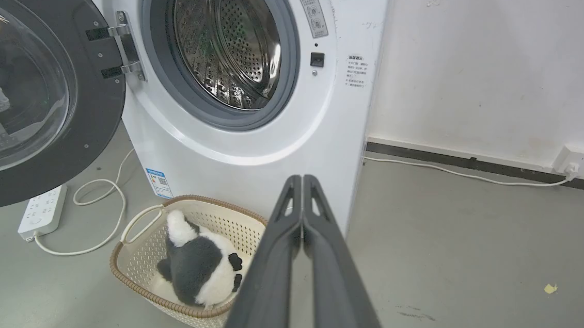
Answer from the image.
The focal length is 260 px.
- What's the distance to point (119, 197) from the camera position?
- approx. 86.5 cm
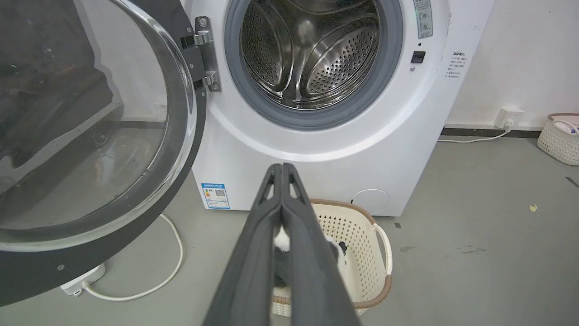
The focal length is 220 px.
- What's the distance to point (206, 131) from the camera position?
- approx. 52.5 cm
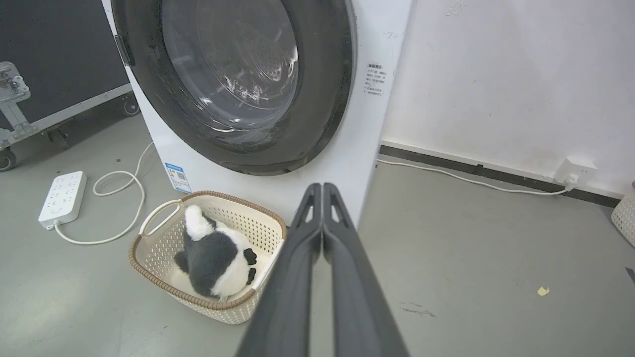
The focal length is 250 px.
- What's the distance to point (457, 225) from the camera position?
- approx. 78.1 cm
